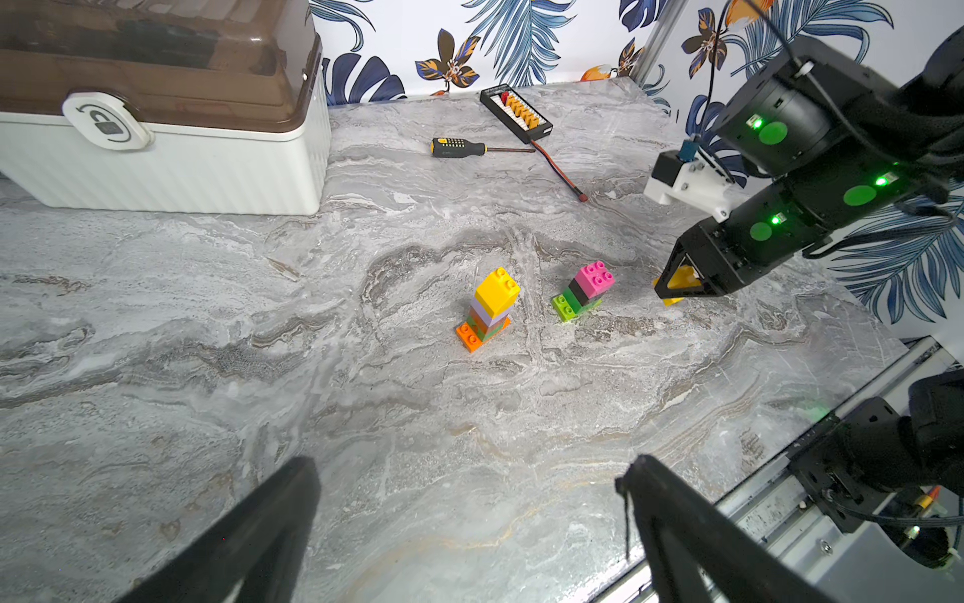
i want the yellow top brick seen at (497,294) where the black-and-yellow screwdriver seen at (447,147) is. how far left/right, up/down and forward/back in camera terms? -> Left: 67 mm; up: 218 mm; forward: 209 mm
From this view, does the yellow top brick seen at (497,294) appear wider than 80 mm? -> No
